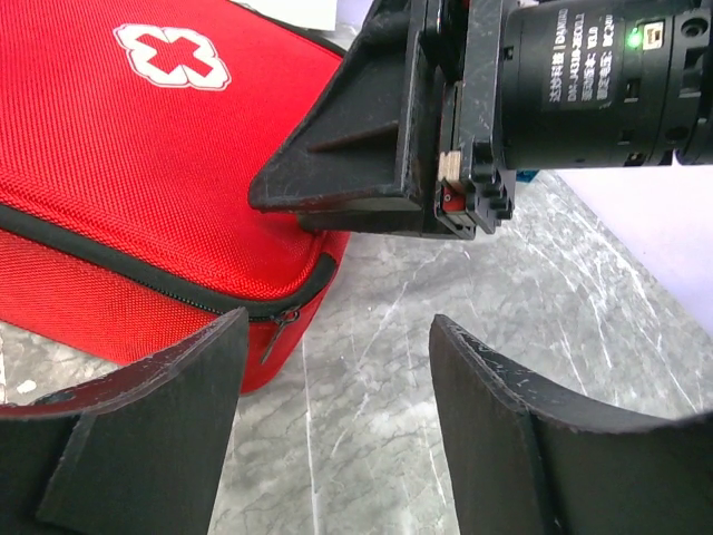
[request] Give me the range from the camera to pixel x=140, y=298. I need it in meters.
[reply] About 0.176 meters.
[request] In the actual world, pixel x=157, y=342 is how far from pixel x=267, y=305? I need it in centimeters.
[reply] It's about 6.1 centimeters.
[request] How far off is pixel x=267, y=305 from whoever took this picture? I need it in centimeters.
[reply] Estimated at 17.4 centimeters.
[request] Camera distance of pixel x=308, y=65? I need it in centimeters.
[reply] Estimated at 29.6 centimeters.
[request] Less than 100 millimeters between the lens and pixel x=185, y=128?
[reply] nope
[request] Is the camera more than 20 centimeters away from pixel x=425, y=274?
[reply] yep
